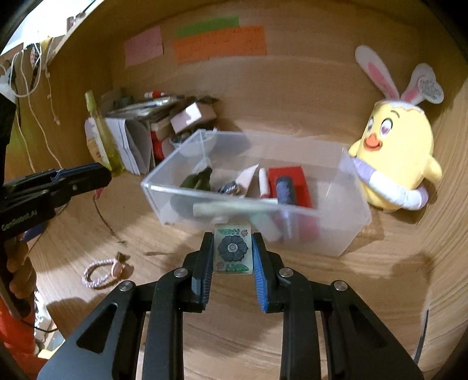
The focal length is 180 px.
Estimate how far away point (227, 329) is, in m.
0.140
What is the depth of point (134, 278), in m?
0.185
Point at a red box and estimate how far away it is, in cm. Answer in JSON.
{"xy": [301, 187], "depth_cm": 25.1}
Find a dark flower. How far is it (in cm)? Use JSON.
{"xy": [232, 248], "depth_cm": 11.0}
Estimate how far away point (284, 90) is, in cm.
29.5
